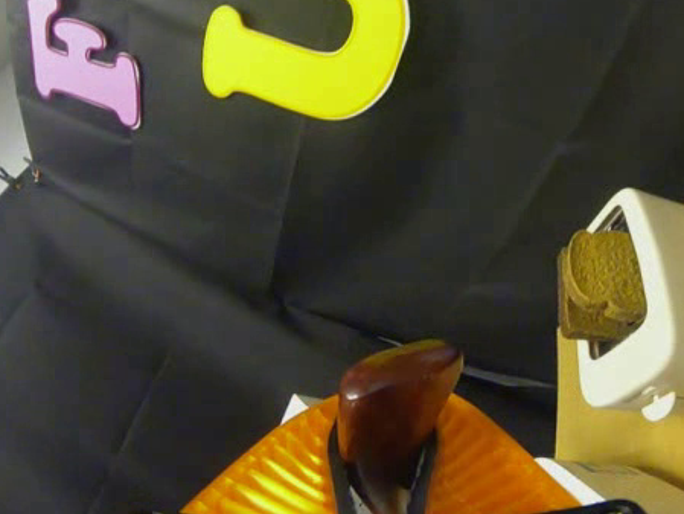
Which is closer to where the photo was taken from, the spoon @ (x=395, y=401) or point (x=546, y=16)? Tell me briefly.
The spoon @ (x=395, y=401) is closer to the camera.
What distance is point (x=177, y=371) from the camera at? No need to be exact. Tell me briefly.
112 centimeters.
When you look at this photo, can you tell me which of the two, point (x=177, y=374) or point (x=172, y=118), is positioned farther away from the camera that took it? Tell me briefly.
Looks like point (x=177, y=374).
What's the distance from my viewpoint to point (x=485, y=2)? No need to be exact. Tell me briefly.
Looks like 51 centimeters.
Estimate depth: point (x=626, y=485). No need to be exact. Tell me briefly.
Estimated at 34 centimeters.
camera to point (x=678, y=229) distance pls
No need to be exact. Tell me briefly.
Maybe 38 centimeters.
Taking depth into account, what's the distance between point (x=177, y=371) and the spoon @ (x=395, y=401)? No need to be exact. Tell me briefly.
Just about 113 centimeters.
